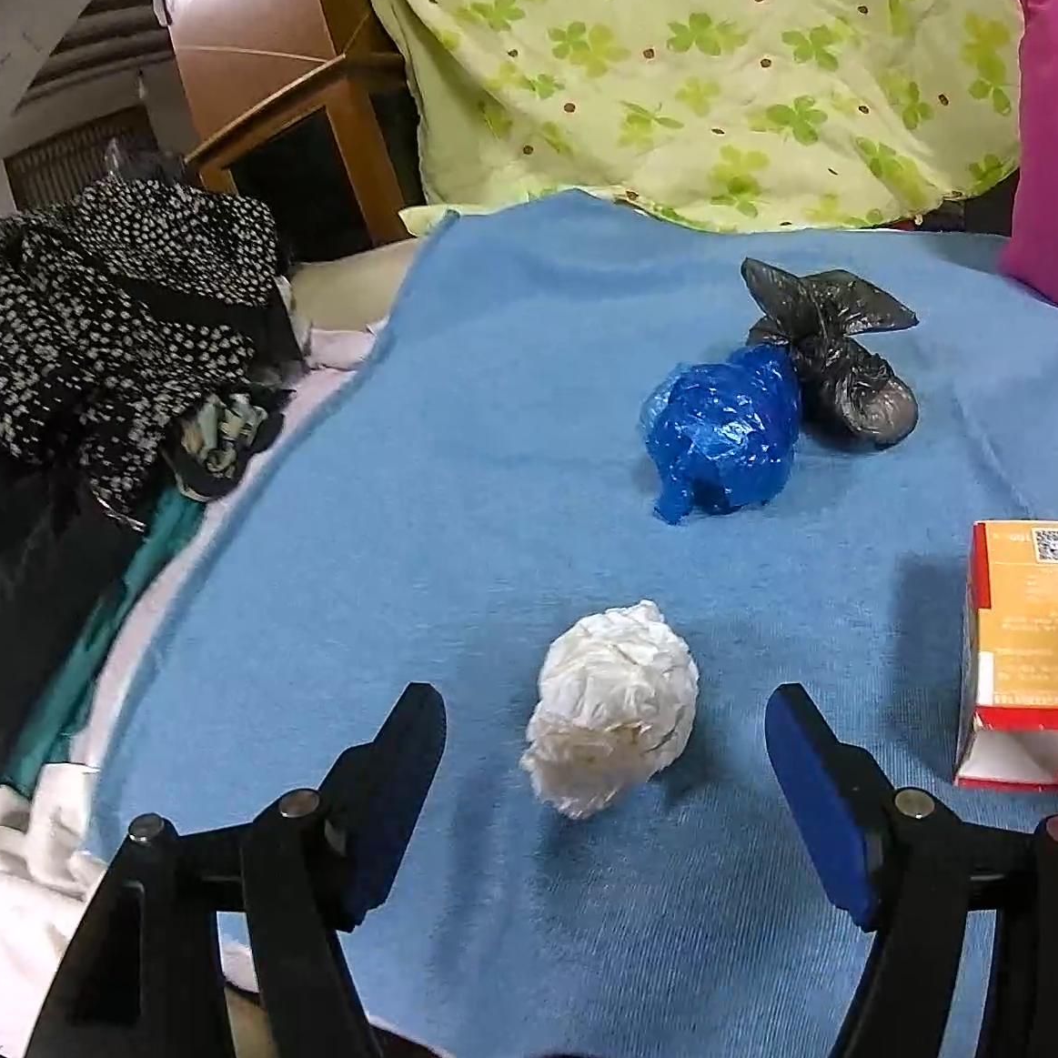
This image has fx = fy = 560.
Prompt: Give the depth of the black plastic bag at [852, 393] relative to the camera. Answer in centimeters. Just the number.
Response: 24.8

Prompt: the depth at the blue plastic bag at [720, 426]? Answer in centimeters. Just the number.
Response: 22.7

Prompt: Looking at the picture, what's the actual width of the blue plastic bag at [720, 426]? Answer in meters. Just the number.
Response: 0.074

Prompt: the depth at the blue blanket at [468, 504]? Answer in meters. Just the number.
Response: 0.318

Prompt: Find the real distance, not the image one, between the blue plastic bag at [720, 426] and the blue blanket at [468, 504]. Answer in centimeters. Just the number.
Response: 15.9

